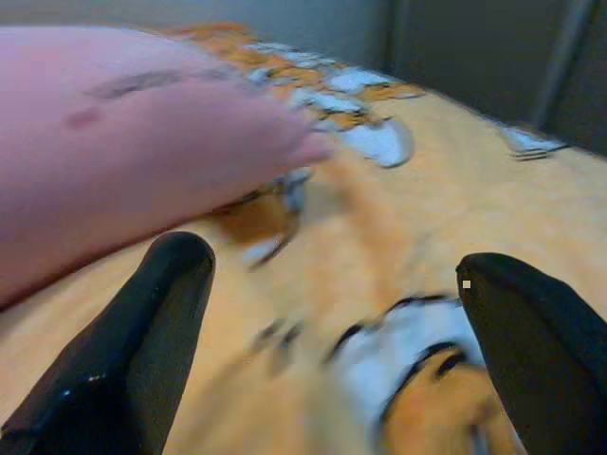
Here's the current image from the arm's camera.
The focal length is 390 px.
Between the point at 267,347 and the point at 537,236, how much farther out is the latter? about 15cm
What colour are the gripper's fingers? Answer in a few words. Black or very dark
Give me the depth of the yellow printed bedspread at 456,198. about 39cm
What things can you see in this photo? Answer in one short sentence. A pink pillow-like object lies on a printed cloth, with two dark gripper fingers in front and a grey surface behind.
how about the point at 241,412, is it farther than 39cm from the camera no
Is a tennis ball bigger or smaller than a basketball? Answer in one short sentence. A tennis ball is smaller than a basketball.
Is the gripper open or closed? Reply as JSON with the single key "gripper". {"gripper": "open"}
